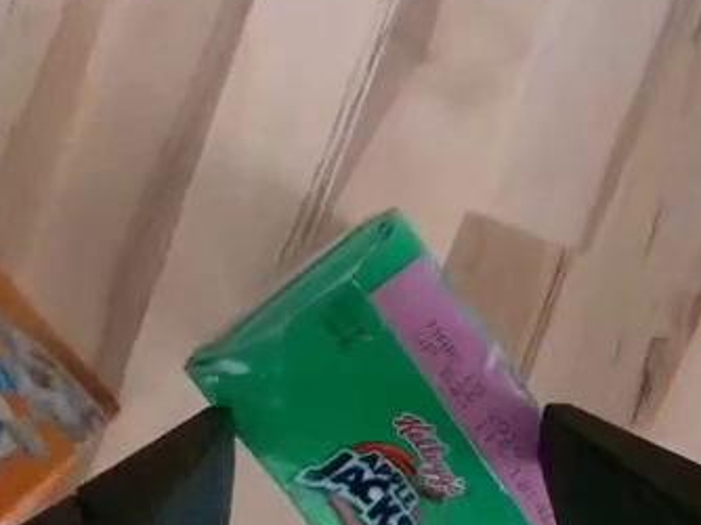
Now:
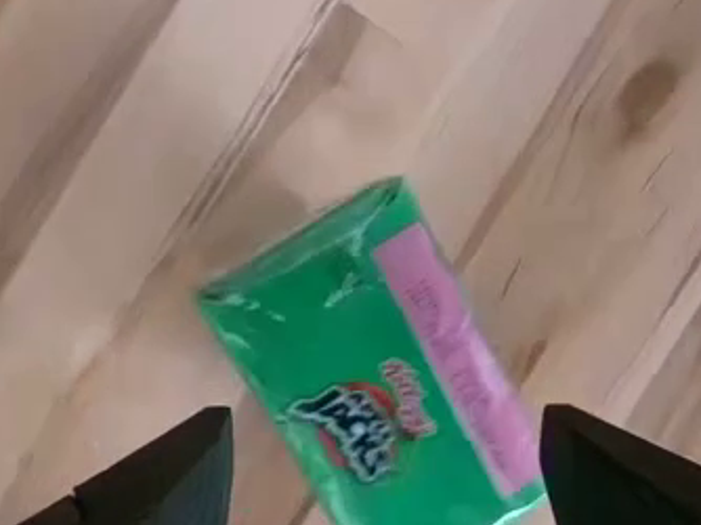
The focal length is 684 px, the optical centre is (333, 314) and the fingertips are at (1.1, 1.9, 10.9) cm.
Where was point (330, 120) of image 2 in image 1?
[424, 102]
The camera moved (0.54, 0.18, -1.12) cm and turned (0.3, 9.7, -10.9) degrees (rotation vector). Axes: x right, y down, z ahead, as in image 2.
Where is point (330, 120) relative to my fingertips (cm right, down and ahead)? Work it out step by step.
Same point in image 1: (424, 102)
Lens distortion: small
Corrected for the turn = (424, 102) rotated by (-0.3, -9.7, 10.9) degrees = (346, 118)
Disparity in x = 346 - 330 = 16 px
Pixels from centre = 346 - 333 = 13 px
Depth = (focal length × move right - pixels from centre × move ahead) / disparity = (684 × 0.54 - 13 × (-1.12)) / 16 = (369.36 - (-14.56)) / 16 = 383.92 / 16 = 24.0 cm
Right of the camera = (x - centre x) × depth / focal length = (330 - 333) × 24.0 / 684 = -0.1 cm
Down from the camera = (y - centre y) × depth / focal length = (120 - 314) × 24.0 / 684 = -6.8 cm
From the fingertips = (right, down, depth) - fingertips = (-0.1, -6.8, 24.0) - (1.1, 1.9, 10.9) = (-1.2, -8.7, 13.1) cm
Between the fingers? no
